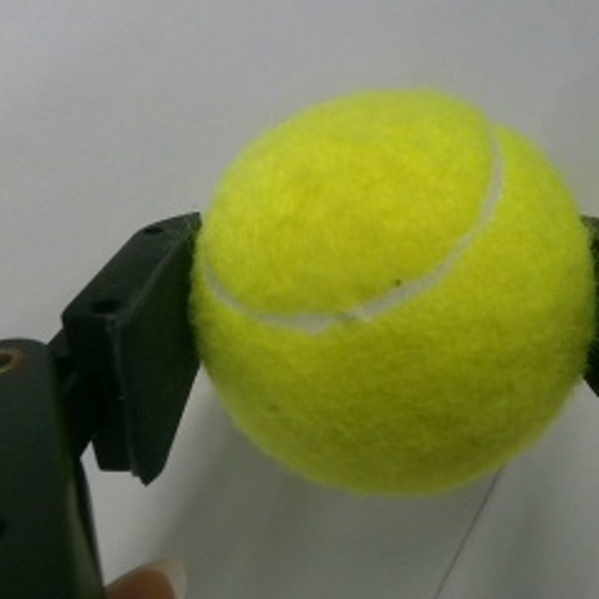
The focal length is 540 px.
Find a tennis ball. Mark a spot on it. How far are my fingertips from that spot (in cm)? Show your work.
Where the fingertips would meet: pixel (373, 276), depth: about 10.8 cm
Tennis ball: pixel (395, 285), depth: about 7.4 cm
Forward = object depth - fingertip depth = 7.4 - 10.8 = -3.4 cm
Right of the fingertips: about 0.2 cm
Down from the fingertips: about 0.3 cm
Distance = sqrt(forward^2 + right^2 + down^2) = sqrt((-3.4)^2 + 0.2^2 + 0.3^2) = 3.4 cm
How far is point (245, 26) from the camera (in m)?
0.174
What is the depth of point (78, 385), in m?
0.074
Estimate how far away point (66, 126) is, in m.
0.153
